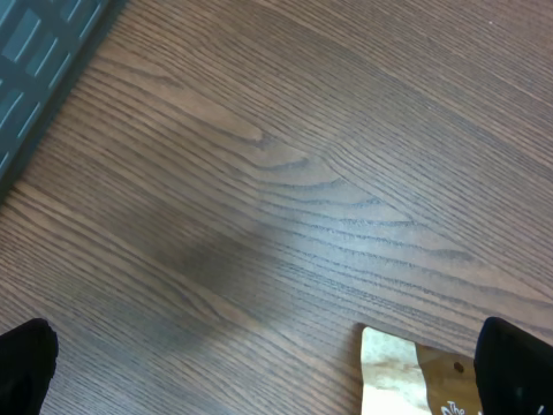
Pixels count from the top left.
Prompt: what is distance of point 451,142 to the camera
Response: Roughly 12 inches

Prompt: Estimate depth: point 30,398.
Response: Roughly 3 inches

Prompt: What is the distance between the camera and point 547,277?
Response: Roughly 12 inches

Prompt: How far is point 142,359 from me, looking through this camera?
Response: Roughly 11 inches

